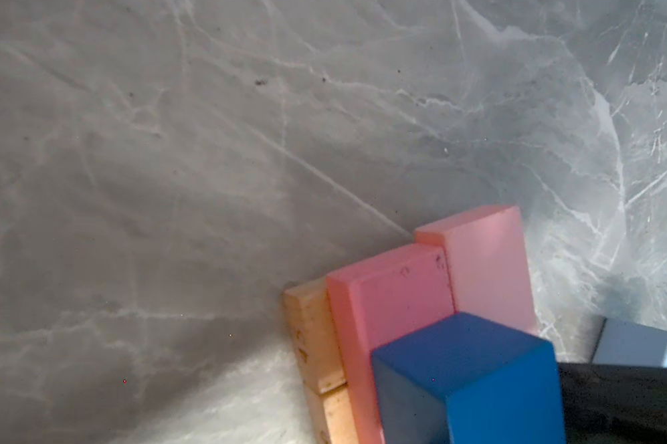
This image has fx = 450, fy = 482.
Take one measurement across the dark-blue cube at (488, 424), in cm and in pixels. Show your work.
Real size ≈ 4.0 cm
Edges: (385, 443), (561, 411)
Size in pixels = sqrt((561 - 385)^2 + (443 - 411)^2) = 179 px
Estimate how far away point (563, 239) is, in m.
0.188
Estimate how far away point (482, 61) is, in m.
0.161
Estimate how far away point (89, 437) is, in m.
0.102
